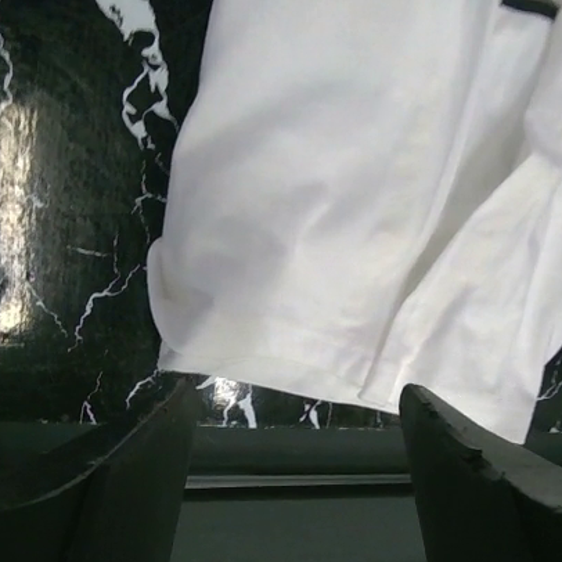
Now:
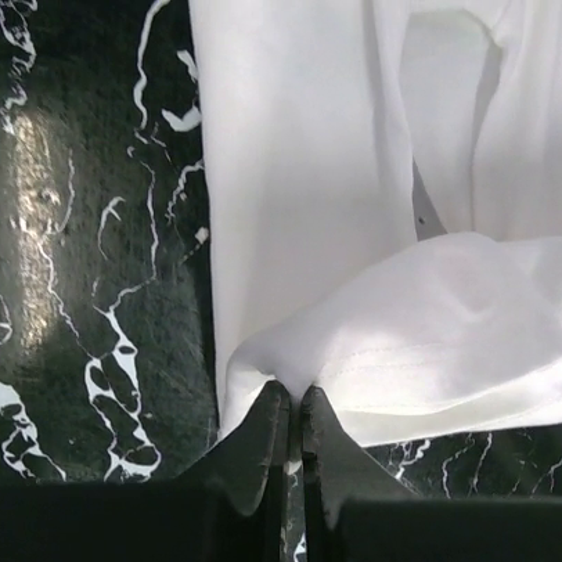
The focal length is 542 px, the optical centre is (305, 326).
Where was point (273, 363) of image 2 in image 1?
moved
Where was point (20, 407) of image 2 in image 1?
[152, 38]
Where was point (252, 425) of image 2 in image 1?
on the gripper
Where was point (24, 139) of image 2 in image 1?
out of view
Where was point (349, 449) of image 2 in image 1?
on the gripper
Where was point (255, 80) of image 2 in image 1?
out of view
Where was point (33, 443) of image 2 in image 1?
[161, 97]
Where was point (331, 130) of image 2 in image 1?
out of view
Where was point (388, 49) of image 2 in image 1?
out of view
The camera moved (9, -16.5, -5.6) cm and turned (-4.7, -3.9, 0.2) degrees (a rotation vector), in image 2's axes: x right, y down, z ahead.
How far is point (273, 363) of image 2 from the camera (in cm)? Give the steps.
Match in image 1: it moved, so can't triangulate
Estimated depth ≈ 14.5 cm
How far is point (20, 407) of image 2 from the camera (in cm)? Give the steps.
Match in image 1: (152, 38)
Lens distortion: small
Without the rotation = (152, 38) rotated by (4.7, 3.9, -0.2) degrees = (184, -16)
Shift in y = -16 - 407 = -423 px
Pixels from centre = -16 - 326 = -342 px
Depth = (focal length · move down - pixels from centre · move ahead) / shift = (542 · (-16.5) - (-342) · (-5.6)) / (-423) = (-8943 - 1915.2) / (-423) = -10858.2 / (-423) = 25.7 cm
